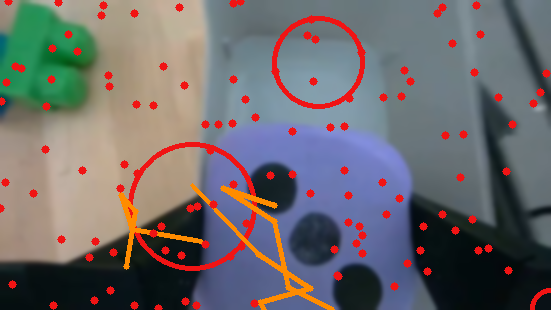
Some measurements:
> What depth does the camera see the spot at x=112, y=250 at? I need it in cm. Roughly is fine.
6 cm or so.
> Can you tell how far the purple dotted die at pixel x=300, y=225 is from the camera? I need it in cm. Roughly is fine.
It's roughly 10 cm from the lens.
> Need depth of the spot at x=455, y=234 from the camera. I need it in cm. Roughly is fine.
About 7 cm.
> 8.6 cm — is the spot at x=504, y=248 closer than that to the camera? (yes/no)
yes
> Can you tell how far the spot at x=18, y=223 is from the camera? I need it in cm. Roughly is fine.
I'd say 19 cm.
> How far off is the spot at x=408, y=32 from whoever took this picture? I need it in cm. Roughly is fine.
19 cm from the camera.
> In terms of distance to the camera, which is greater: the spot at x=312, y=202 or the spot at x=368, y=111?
The spot at x=368, y=111 lies farther out.
